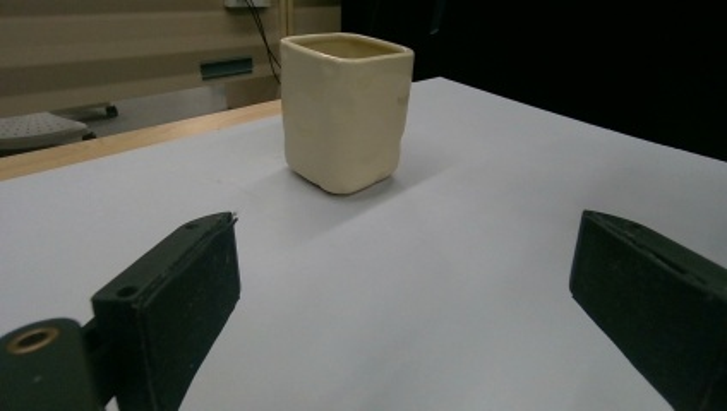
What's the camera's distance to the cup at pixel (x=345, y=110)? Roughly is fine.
0.25 m
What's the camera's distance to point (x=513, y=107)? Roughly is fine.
0.53 m
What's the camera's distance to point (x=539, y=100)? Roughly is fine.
0.93 m
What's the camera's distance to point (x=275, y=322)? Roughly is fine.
0.20 m
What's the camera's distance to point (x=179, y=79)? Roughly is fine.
1.33 m
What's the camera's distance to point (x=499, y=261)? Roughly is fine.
0.25 m
